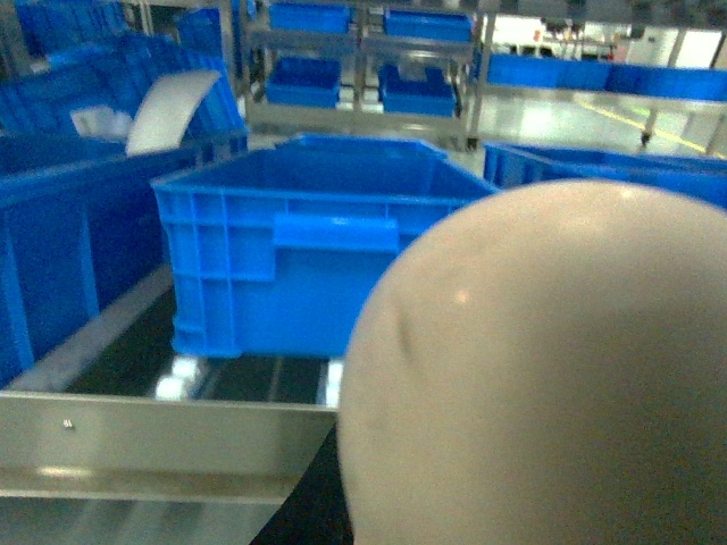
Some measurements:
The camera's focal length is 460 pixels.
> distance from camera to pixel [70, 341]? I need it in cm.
approximately 40.9 centimeters
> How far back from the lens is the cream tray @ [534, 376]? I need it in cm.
approximately 6.0 centimeters
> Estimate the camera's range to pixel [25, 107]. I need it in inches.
approximately 27.5 inches
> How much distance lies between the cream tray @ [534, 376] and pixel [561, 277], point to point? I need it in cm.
approximately 1.4 centimeters
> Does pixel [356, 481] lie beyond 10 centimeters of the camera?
no
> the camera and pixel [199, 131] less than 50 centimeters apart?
no
